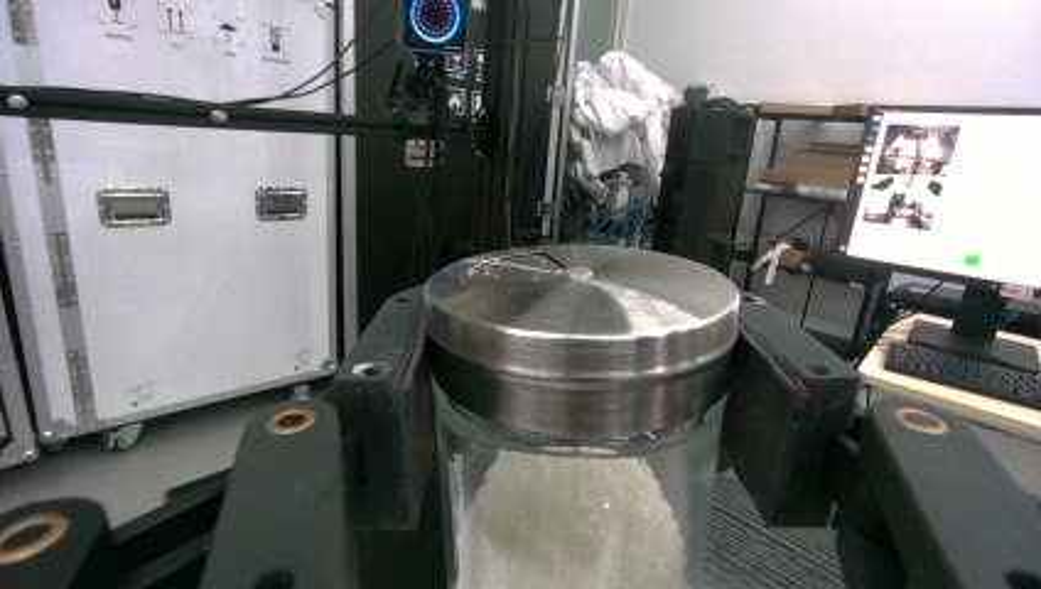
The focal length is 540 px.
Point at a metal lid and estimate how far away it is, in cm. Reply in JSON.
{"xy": [583, 332], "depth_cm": 7.0}
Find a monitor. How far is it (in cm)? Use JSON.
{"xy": [941, 222], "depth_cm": 112.8}
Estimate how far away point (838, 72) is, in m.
2.534
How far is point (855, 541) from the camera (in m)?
0.065
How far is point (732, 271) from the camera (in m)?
3.009
